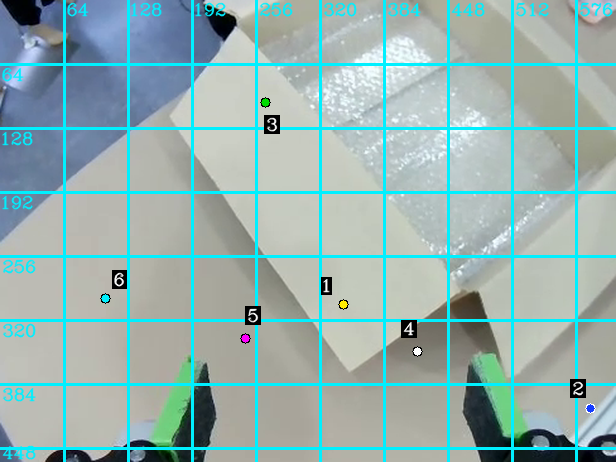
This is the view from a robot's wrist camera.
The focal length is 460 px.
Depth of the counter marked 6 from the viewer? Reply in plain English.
The counter marked 6 sits about 461 millimeters away.

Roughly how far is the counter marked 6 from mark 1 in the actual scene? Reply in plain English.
259 millimeters or so.

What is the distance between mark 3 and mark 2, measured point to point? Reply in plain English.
roughly 472 millimeters

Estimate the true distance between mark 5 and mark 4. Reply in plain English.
172 millimeters

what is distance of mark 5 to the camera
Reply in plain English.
About 445 millimeters from the camera.

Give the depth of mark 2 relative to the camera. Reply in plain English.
408 millimeters or so.

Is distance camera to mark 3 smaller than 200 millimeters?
No.

